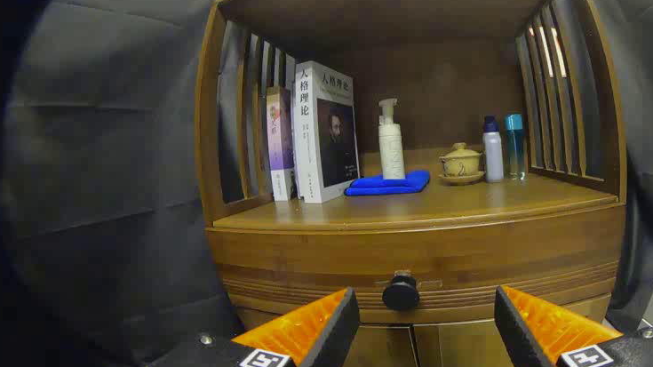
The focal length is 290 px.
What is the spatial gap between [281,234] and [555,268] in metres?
0.322

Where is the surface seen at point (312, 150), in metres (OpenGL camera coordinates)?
(-0.025, 0.061, -0.479)

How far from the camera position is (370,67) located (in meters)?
0.636

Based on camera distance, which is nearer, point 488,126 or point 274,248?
point 274,248

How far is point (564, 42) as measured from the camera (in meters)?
0.267

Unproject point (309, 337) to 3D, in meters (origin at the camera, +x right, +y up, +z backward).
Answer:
(-0.013, -0.073, -0.108)

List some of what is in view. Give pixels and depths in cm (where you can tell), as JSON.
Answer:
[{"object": "folded blue cloth", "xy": [388, 184], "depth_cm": 49.7}, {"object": "small lidded teapot", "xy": [460, 163], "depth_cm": 47.3}, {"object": "white pump bottle", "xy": [390, 144], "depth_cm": 53.7}, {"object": "round black knob", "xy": [402, 293], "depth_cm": 26.7}, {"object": "countertop", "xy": [468, 200]}]

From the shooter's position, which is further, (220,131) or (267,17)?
(220,131)

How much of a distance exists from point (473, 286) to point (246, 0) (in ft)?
1.799

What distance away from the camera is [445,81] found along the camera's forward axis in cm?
57.9

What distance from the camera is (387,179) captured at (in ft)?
1.795

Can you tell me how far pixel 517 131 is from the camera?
17.70 inches

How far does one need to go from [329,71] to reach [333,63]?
0.585 ft

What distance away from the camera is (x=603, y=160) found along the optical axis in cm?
22.6

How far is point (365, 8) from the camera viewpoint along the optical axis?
0.413 metres

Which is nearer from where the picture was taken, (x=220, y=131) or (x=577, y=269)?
(x=577, y=269)

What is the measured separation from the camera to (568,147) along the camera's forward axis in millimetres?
331

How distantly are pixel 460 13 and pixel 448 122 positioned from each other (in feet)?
0.916
